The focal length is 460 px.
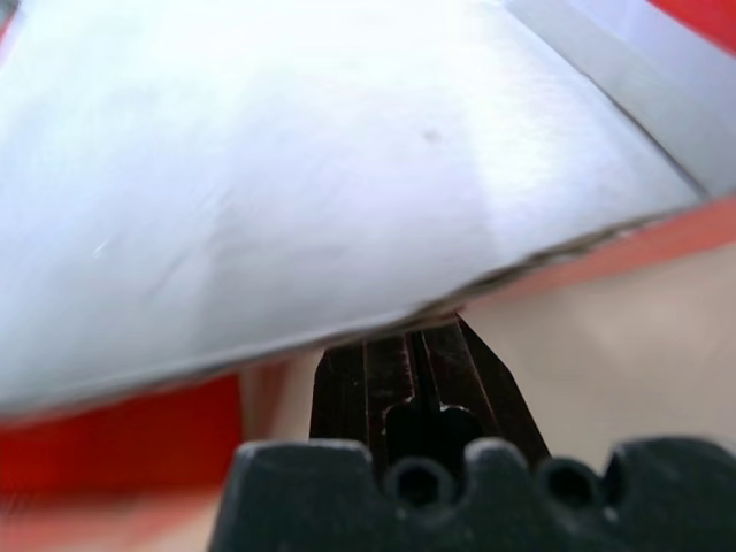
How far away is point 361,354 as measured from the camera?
0.235ft

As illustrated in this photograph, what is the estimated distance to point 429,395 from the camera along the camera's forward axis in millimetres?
66

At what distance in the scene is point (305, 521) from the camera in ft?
0.160

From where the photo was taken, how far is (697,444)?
5.6 centimetres

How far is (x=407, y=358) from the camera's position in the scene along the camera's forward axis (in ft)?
0.233

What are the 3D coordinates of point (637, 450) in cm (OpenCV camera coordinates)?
(3.4, 2.2, 5.6)

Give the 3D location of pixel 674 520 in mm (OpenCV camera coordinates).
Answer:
(33, 26, 48)

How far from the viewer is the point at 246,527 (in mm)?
48

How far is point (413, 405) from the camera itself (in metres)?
0.065

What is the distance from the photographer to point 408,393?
6.6cm

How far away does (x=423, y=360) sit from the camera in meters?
0.071

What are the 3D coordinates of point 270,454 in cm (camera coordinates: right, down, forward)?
(-1.1, 2.2, 5.4)
